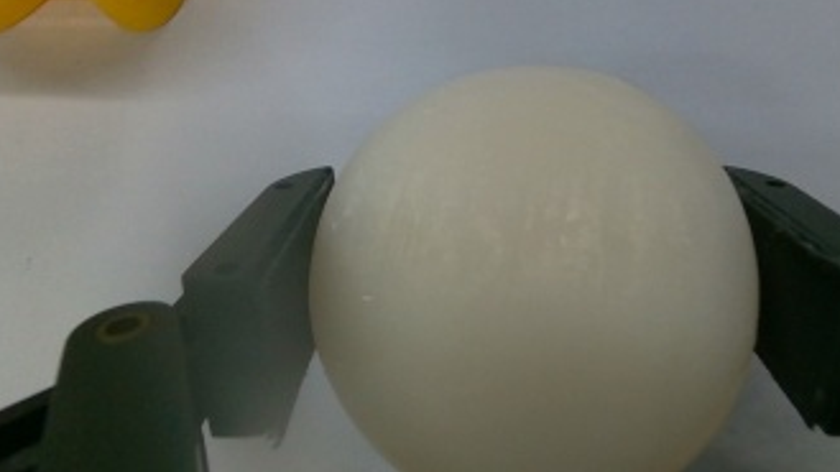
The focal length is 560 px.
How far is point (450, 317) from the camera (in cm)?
6.4
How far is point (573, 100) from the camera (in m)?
0.07
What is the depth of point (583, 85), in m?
0.08
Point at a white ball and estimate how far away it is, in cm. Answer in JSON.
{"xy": [532, 284], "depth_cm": 6.4}
